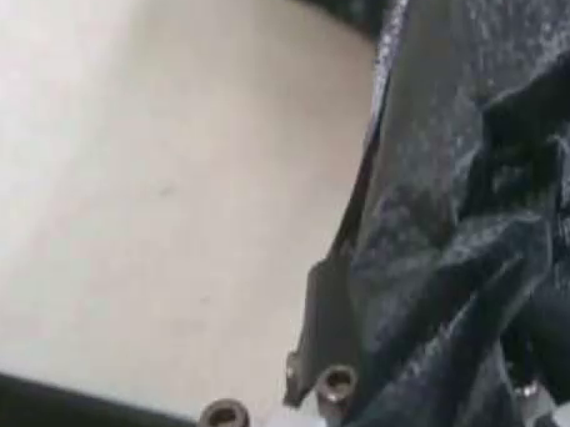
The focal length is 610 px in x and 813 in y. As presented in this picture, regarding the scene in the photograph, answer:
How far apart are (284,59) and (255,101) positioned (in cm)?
3.3

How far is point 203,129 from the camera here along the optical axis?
45.1cm

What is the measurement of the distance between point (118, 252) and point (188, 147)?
98 mm

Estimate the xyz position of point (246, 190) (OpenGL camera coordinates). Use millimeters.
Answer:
(-28, 13, -484)

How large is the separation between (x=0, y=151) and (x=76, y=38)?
3.65 inches

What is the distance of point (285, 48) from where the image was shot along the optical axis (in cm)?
42.2

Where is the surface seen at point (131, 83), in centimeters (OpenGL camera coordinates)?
(-10.3, 6.7, -42.8)

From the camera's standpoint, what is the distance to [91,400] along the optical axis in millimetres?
582

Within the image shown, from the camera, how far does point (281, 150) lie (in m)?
0.467

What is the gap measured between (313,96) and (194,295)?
180 millimetres

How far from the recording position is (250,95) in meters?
0.440

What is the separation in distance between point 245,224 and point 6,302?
20.2 cm

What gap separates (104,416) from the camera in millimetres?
585

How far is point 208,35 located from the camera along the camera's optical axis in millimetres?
414

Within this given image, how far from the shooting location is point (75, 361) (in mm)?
564

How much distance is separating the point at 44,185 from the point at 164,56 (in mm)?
124

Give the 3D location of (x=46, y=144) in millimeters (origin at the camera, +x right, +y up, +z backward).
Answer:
(-166, 37, -447)

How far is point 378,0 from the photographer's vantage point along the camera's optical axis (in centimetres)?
33.5
